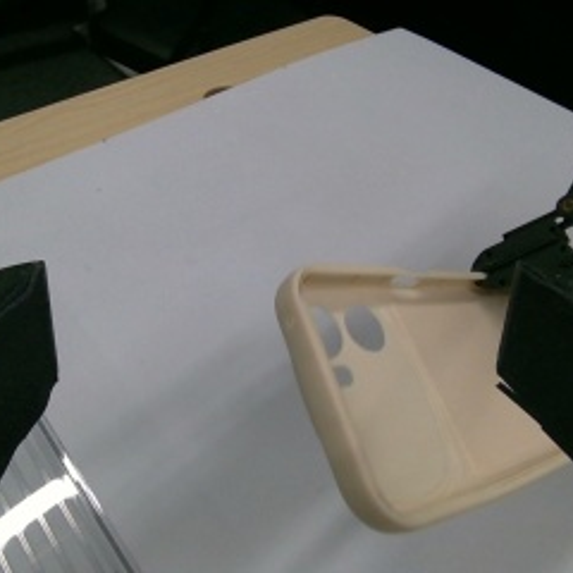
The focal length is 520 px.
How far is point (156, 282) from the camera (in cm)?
32.1
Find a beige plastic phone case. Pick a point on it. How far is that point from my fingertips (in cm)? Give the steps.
Where the fingertips would meet: pixel (292, 316), depth: about 11.2 cm
Beige plastic phone case: pixel (433, 447), depth: about 17.0 cm
Forward = object depth - fingertip depth = 17.0 - 11.2 = 5.8 cm
Right of the fingertips: about 5.2 cm
Down from the fingertips: about 4.7 cm
Straight-line distance = sqrt(forward^2 + right^2 + down^2) = sqrt(5.8^2 + 5.2^2 + 4.7^2) = 9.1 cm
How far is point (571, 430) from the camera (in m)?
0.08
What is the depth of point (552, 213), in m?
0.22
